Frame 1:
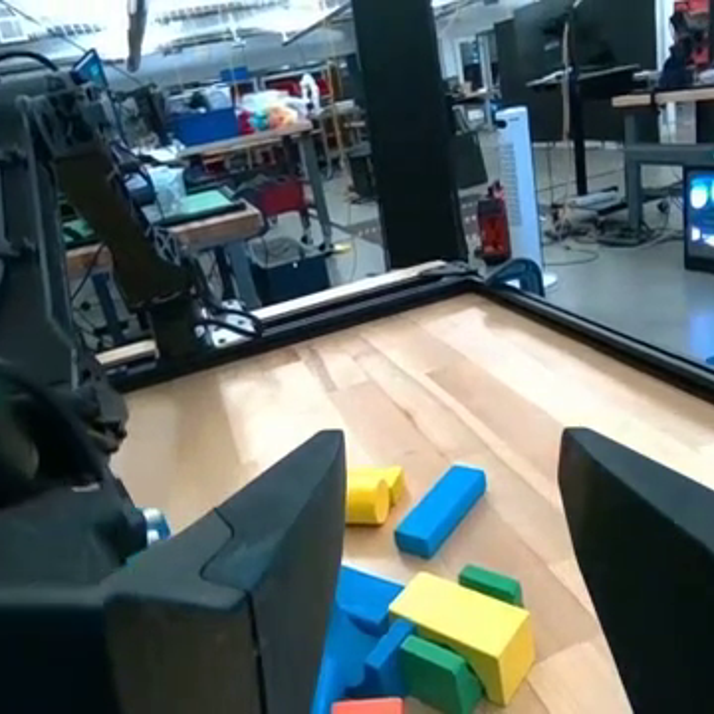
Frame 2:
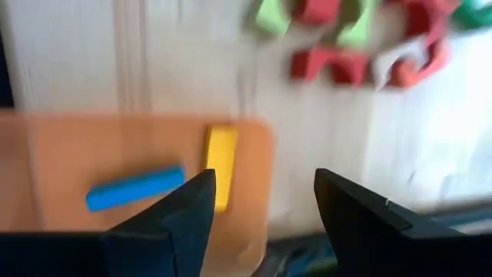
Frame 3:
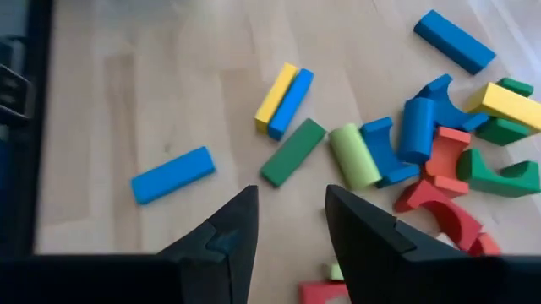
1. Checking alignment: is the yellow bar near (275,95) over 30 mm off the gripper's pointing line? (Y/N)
N
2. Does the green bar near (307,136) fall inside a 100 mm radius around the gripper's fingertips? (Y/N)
N
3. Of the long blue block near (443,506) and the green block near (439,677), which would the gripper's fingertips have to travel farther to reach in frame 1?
long blue block
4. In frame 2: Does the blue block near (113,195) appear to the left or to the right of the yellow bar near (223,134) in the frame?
left
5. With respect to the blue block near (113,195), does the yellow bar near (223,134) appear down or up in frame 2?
up
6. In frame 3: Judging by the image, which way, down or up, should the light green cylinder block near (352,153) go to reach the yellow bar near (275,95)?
up
